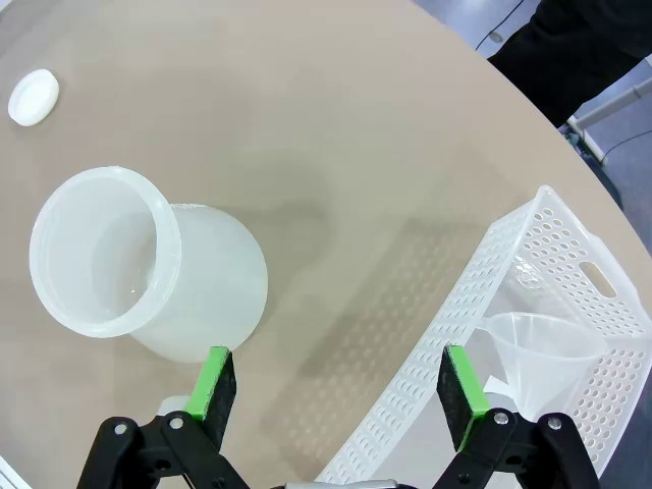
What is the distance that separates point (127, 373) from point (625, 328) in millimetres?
428

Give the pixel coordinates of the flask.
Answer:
(154, 270)

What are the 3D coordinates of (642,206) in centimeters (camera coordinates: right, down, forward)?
(173.2, -25.6, 151.4)

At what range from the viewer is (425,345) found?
0.254m

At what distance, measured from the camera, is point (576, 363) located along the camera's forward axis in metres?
0.300

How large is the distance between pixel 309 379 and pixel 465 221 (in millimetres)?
177

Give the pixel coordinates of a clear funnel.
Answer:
(540,350)

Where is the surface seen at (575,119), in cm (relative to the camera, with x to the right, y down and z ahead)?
(123.1, -66.6, 148.6)

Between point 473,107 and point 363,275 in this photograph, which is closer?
point 363,275

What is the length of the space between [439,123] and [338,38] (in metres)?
0.120

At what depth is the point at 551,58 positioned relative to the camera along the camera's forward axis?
62.1 cm

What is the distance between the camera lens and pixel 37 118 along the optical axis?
9.04 inches

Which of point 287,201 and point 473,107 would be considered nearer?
point 287,201

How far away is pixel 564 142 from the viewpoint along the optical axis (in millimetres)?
335

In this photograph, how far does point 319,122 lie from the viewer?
0.923 ft

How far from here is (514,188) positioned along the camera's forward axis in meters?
0.309

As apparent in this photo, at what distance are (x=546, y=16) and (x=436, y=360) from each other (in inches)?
30.94

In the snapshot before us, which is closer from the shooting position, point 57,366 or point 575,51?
point 57,366

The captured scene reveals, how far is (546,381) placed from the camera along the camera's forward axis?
291 millimetres
